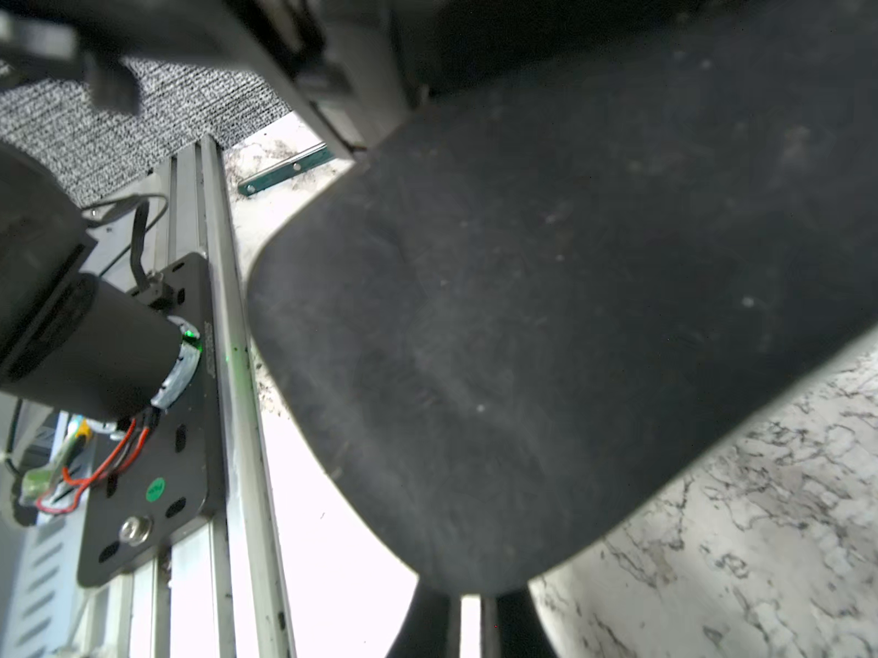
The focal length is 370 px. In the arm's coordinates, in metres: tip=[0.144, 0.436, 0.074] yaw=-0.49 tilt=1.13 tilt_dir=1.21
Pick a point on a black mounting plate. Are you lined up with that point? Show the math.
Black mounting plate: pixel (183, 458)
Going straight down, the gripper lands at: (513, 559)
Error right in the image ≈ -0.168 m
Error up in the image ≈ 0.043 m
Image right, in the arm's axes = (cos(yaw), sin(yaw)) = (cos(-0.49), sin(-0.49)) = (0.882, -0.471)
Image up, in the arm's axes = (-sin(yaw), cos(yaw)) = (0.471, 0.882)
Move = error right × image right + error up × image up = -0.168 × (0.882, -0.471) + 0.043 × (0.471, 0.882) = (-0.128, 0.117) m
Goal = tip + move = (0.144, 0.436) + (-0.128, 0.117) = (0.016, 0.553) m
Length of the move = √((-0.128)² + 0.117²) = 0.173 m
Lined up (within 0.02 m)? 0.173 ≥ 0.02, so no
